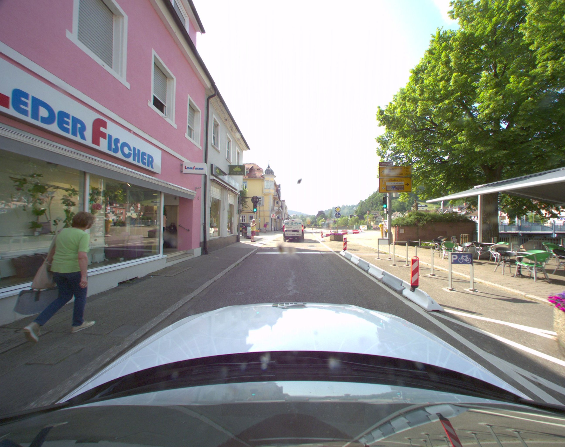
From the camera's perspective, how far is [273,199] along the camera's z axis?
46.9 m

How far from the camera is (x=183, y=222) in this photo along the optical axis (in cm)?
875

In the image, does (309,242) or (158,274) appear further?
(309,242)

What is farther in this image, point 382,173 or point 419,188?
point 419,188

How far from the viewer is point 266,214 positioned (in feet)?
137

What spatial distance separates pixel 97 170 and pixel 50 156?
87 cm

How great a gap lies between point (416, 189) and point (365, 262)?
42.4ft

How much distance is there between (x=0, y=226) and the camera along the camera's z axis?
143 inches

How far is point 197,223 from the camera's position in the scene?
920 centimetres

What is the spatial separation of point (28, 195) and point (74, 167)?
1.17m

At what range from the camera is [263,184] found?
41775 mm

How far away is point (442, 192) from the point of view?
16056mm

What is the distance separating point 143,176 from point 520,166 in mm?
15302

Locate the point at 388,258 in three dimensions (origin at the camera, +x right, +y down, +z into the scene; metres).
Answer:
(4.40, 1.53, 9.15)

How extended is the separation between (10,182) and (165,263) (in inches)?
148

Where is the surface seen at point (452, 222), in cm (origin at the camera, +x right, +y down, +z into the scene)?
(1153, -1, 1468)

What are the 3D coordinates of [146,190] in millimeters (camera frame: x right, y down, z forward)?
(-4166, -942, 6308)

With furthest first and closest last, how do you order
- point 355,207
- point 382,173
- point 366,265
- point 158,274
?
point 355,207, point 382,173, point 366,265, point 158,274

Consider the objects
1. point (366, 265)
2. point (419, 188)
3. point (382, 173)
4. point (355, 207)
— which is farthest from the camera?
point (355, 207)

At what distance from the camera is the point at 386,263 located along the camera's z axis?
7.88 metres

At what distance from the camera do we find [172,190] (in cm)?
697

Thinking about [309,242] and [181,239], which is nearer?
[181,239]

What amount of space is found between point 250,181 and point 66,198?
3837cm
